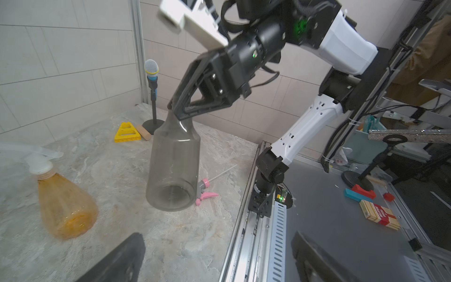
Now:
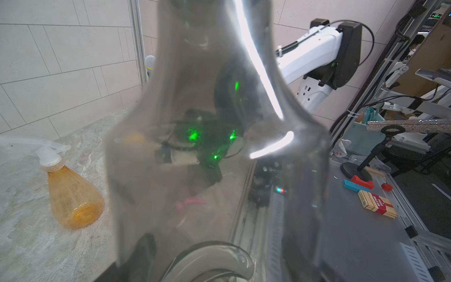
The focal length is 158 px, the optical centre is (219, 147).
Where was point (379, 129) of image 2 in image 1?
[381, 138]
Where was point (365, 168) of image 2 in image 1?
[366, 176]
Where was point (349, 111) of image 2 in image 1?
[350, 119]
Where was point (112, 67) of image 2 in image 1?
[111, 70]
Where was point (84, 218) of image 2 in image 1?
[76, 227]
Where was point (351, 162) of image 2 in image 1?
[352, 170]
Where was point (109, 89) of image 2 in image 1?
[108, 92]
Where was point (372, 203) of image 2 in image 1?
[374, 213]
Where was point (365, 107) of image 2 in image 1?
[366, 116]
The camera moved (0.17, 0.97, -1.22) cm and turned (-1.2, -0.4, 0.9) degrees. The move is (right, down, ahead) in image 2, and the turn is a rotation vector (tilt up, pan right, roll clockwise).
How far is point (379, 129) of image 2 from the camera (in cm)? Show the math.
Same point in image 1: (381, 138)
Lens distortion: small
With the camera's turn undone = (381, 138) rotated by (1.2, 0.4, -0.9) degrees = (383, 132)
Shift in x = 383 - 379 = 4 px, too small to triangulate
Depth by eye ≈ 56.9 cm
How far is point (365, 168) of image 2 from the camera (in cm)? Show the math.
Same point in image 1: (366, 176)
Lens distortion: small
With the camera's turn undone = (366, 176) rotated by (1.2, 0.4, -0.9) degrees = (368, 170)
Shift in x = 368 - 365 = 3 px, too small to triangulate
Depth by eye ≈ 68.4 cm
